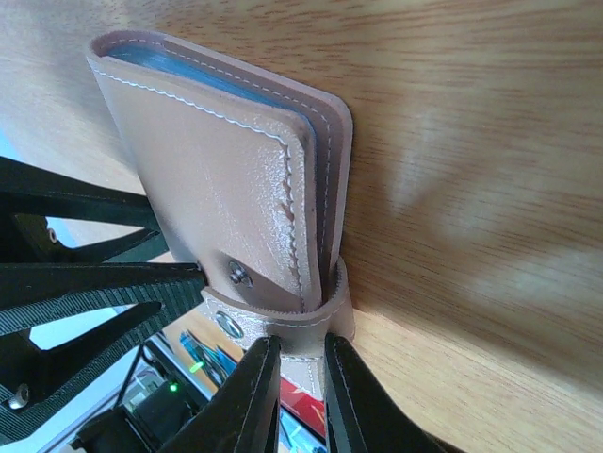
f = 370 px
depth of pixel (184, 403)
47.8 cm
How far away does pixel (361, 232) sit from the point where this was shot?
8.5 cm
dist pixel (178, 184) to pixel (361, 232)?
4.7 cm
Find the distance between pixel (310, 73) and the camera.
7.0 cm
Of pixel (564, 294) and pixel (75, 32), is the latter farther from the camera?
yes
please estimate depth for pixel (416, 395)
10.7 cm
Let me know the depth of pixel (178, 184).
9.4 cm
How far is pixel (75, 32) from pixel (310, 73)?
11.4 cm
